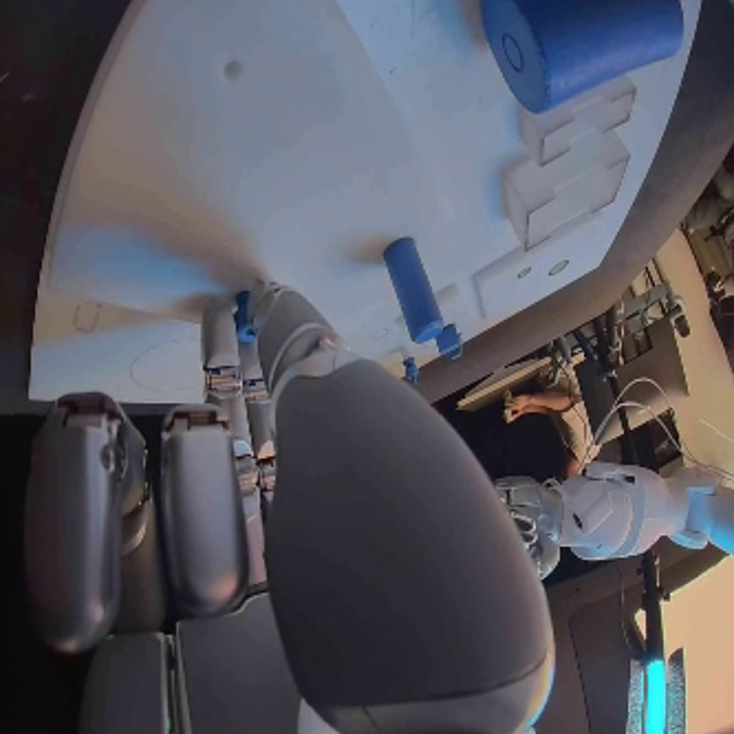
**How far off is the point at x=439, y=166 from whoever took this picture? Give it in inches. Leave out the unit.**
4.6

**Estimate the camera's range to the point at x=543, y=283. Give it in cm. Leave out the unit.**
26.9

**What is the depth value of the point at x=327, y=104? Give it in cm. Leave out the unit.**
7.9

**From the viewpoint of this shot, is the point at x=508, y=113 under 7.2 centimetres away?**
No

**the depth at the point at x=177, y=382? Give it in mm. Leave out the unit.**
179

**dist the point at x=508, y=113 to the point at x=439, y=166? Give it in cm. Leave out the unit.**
3.5

